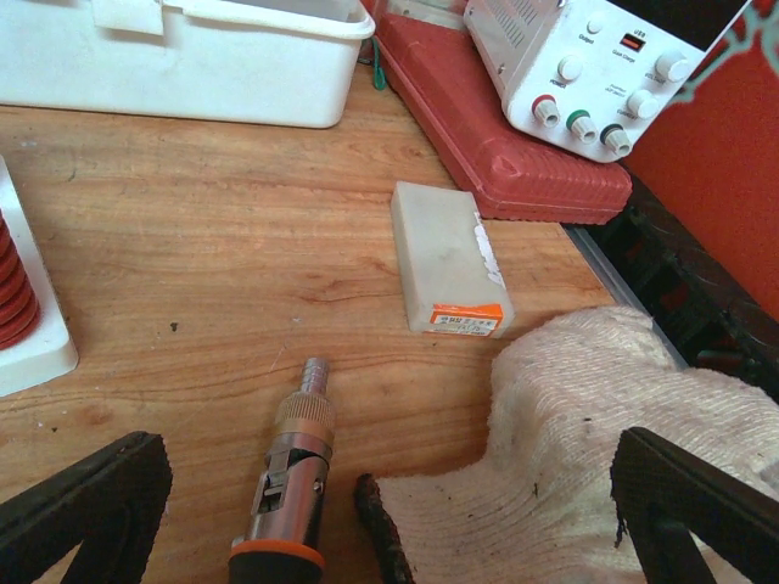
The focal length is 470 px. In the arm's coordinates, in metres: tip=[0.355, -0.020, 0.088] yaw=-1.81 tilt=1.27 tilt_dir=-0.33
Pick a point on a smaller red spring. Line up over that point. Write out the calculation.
Smaller red spring: pixel (20, 309)
Where the gripper would land: (329, 561)
Gap right in the picture ≈ -0.111 m
Gap up in the picture ≈ 0.056 m
Picture right, in the arm's axes = (cos(yaw), sin(yaw)) = (cos(-1.81), sin(-1.81)) = (-0.237, -0.972)
Picture up, in the arm's axes = (-sin(yaw), cos(yaw)) = (0.972, -0.237)
Move = gap right × picture right + gap up × picture up = -0.111 × (-0.237, -0.972) + 0.056 × (0.972, -0.237) = (0.081, 0.095) m
New position = tip + move = (0.355, -0.020) + (0.081, 0.095) = (0.436, 0.075) m
Length of the move = √(0.081² + 0.095²) = 0.125 m
Lined up before moving (within 0.02 m)? 0.125 ≥ 0.02, so no
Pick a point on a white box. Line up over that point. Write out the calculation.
White box: pixel (209, 60)
Where the gripper would land: (329, 561)
Gap right in the picture ≈ -0.099 m
Gap up in the picture ≈ 0.233 m
Picture right, in the arm's axes = (cos(yaw), sin(yaw)) = (cos(-1.81), sin(-1.81)) = (-0.237, -0.972)
Picture up, in the arm's axes = (-sin(yaw), cos(yaw)) = (0.972, -0.237)
Move = gap right × picture right + gap up × picture up = -0.099 × (-0.237, -0.972) + 0.233 × (0.972, -0.237) = (0.250, 0.041) m
New position = tip + move = (0.355, -0.020) + (0.250, 0.041) = (0.605, 0.021) m
Length of the move = √(0.250² + 0.041²) = 0.253 m
Lined up before moving (within 0.02 m)? 0.253 ≥ 0.02, so no
